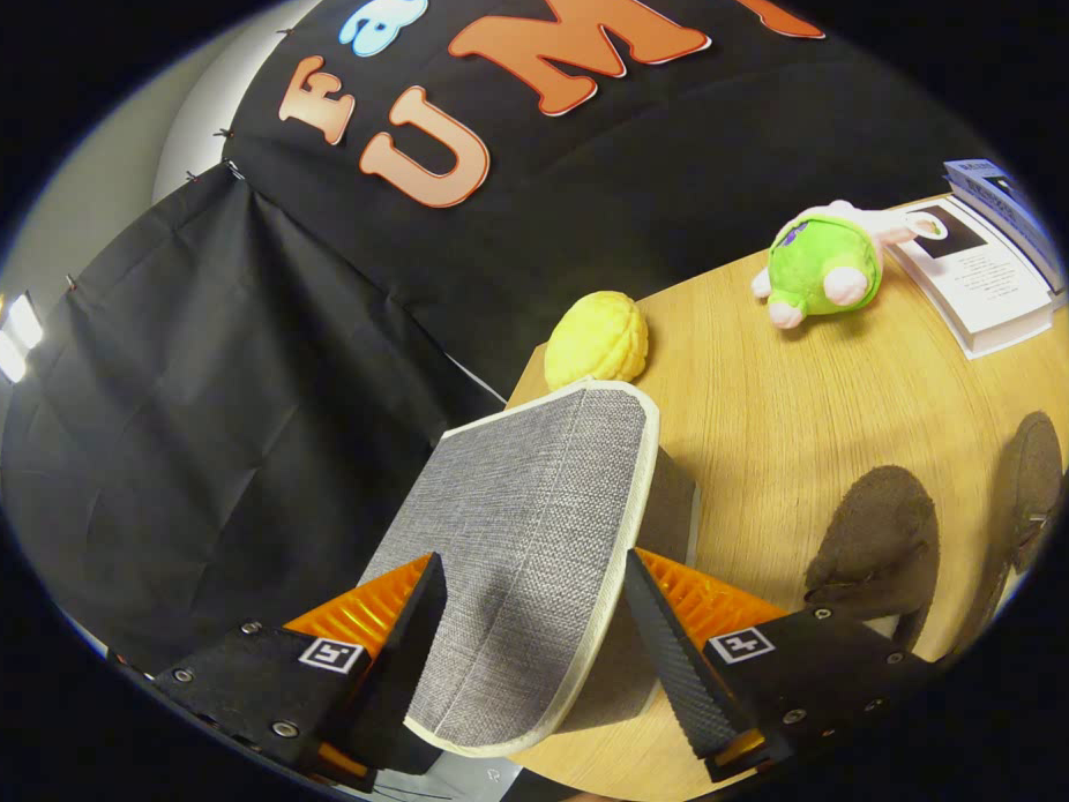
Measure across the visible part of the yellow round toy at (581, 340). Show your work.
Physical size ≈ 15.1 cm
Endpoints: (542, 345), (649, 332)
Size in the image = √((649 - 542)² + (345 - 332)²) = 108 px
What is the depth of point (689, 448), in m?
0.368
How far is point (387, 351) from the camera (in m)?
0.888
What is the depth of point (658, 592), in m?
0.107
